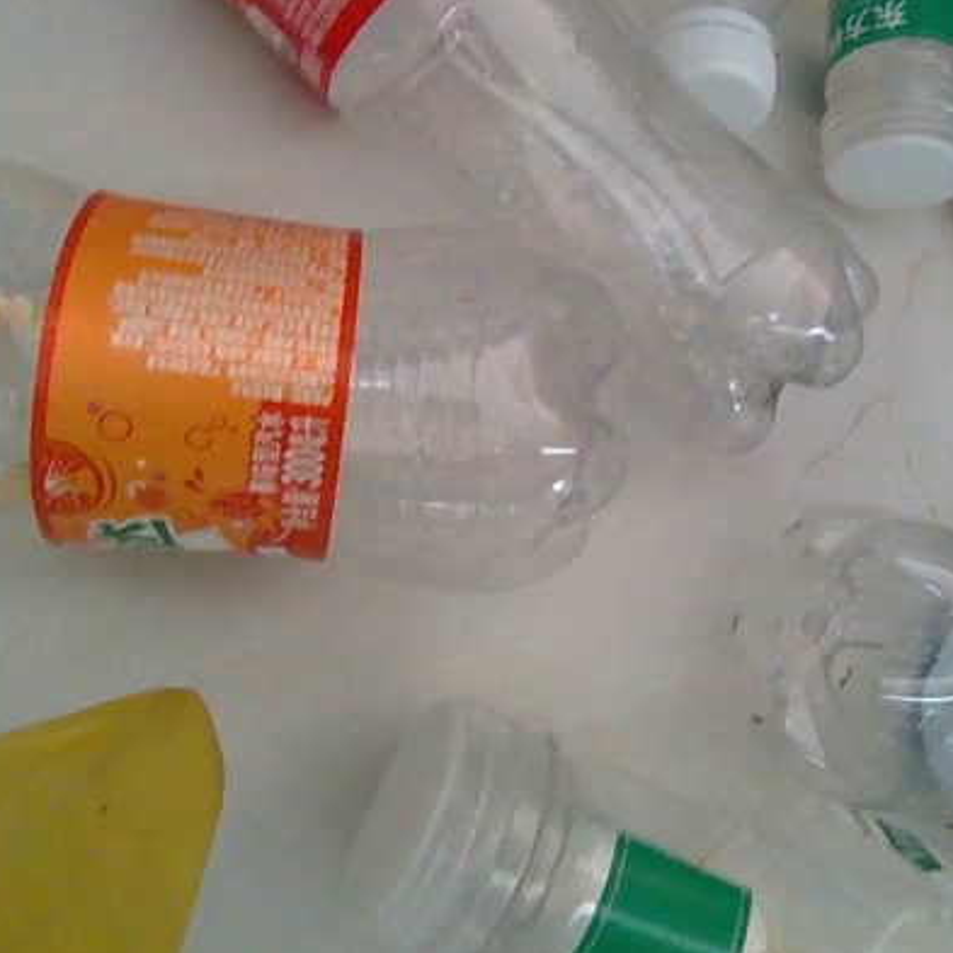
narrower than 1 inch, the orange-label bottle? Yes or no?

no

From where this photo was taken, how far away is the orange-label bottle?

Roughly 5.2 inches from the viewpoint.

